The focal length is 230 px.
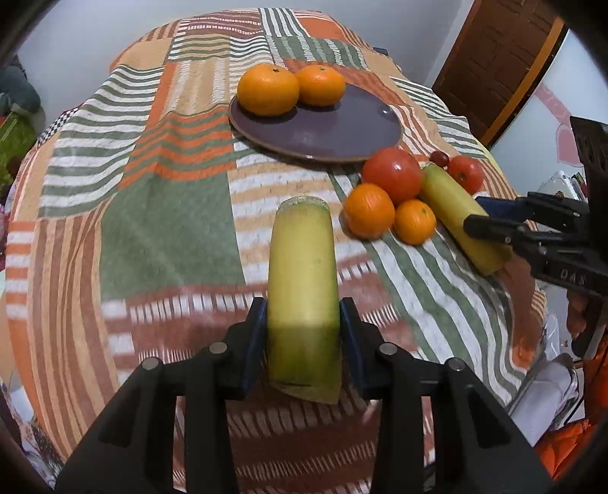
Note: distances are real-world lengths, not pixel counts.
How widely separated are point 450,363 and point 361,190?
0.117 metres

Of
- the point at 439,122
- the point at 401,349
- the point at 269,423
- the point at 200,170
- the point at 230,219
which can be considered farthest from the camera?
the point at 439,122

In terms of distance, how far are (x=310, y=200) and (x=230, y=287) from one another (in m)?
0.071

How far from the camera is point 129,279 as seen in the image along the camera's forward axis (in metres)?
0.117

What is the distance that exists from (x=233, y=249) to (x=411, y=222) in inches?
4.94

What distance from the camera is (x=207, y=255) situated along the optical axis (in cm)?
13.8

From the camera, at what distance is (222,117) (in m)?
0.212

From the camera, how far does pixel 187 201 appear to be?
0.517 ft

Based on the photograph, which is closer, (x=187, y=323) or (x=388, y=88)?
(x=187, y=323)

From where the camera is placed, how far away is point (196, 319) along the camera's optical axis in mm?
117

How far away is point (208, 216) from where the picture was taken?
0.506ft

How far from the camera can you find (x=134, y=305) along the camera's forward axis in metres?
0.114

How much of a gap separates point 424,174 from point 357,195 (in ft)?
0.264

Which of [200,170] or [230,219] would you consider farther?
[200,170]

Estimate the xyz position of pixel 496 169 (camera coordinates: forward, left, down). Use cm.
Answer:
(28.5, -32.8, -13.0)

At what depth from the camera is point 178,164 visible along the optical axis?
178 mm

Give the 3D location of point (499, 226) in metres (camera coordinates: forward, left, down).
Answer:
(0.121, -0.136, -0.013)
